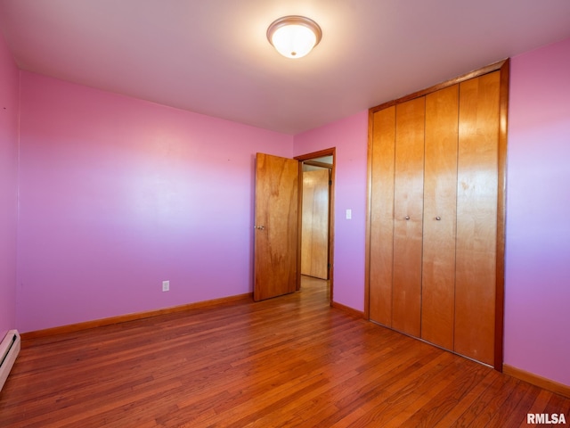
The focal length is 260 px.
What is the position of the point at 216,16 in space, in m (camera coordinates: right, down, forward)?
(-0.43, -1.23, 1.62)

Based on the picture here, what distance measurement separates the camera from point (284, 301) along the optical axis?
357cm

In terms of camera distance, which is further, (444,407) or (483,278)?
(483,278)

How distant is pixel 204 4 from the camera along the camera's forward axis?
153 cm

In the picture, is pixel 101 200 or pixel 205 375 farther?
pixel 101 200

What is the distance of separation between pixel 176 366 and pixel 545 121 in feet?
10.6

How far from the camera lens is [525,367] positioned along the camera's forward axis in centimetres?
189

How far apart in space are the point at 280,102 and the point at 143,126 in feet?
5.08

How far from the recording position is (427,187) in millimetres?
2469

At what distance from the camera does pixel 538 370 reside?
1.83m

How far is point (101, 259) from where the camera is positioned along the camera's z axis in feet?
8.70

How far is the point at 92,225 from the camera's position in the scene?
2.61 m

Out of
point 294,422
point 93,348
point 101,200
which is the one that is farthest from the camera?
point 101,200

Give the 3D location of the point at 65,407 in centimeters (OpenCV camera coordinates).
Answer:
(-132, 116, 155)

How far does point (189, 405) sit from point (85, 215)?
6.78 feet

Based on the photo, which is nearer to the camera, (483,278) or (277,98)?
(483,278)

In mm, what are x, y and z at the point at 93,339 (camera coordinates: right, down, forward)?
(-1762, 1154, 2393)

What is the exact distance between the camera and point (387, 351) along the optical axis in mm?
2277

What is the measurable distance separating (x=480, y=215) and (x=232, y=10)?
92.5 inches

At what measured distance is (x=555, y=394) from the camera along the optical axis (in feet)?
5.70

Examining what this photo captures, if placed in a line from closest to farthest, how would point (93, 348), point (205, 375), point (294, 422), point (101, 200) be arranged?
point (294, 422)
point (205, 375)
point (93, 348)
point (101, 200)

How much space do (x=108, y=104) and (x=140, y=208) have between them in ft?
3.62

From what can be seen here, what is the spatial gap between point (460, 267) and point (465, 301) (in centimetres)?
29
